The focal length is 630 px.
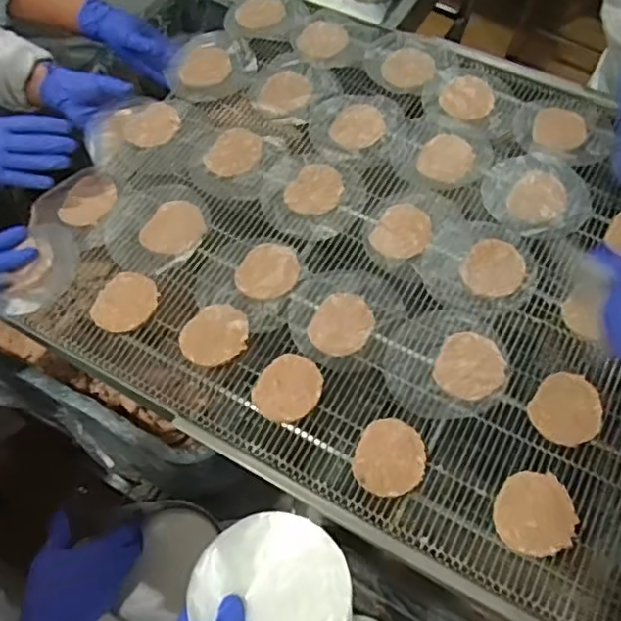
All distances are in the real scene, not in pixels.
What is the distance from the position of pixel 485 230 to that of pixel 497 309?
9.9cm

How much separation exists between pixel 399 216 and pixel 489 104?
0.216m

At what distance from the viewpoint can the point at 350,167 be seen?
2.485 feet

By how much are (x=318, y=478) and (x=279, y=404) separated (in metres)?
0.080

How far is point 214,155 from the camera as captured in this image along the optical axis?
770 millimetres

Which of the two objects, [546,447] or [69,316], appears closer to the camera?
[546,447]

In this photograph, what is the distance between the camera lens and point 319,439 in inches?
23.75

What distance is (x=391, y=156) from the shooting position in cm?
76.2

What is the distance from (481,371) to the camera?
2.059ft

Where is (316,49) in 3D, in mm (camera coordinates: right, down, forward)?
(9, -351, 848)

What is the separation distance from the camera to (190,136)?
0.791 meters

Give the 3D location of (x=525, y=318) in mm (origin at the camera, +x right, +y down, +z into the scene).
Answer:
(225, 9, 660)

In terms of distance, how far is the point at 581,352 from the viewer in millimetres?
631

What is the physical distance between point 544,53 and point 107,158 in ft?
7.271

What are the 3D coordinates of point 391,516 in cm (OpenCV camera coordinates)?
(7.3, 18.6, 57.0)

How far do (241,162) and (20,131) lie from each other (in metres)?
0.245

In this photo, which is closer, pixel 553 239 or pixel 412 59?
pixel 553 239

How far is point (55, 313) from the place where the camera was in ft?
2.229

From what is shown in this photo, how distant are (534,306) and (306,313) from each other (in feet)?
0.795

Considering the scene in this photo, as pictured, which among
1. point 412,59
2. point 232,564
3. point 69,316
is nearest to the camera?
point 232,564

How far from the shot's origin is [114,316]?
26.25 inches

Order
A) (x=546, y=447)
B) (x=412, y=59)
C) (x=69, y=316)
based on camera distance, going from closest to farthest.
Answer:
(x=546, y=447) → (x=69, y=316) → (x=412, y=59)

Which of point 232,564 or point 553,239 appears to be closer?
point 232,564
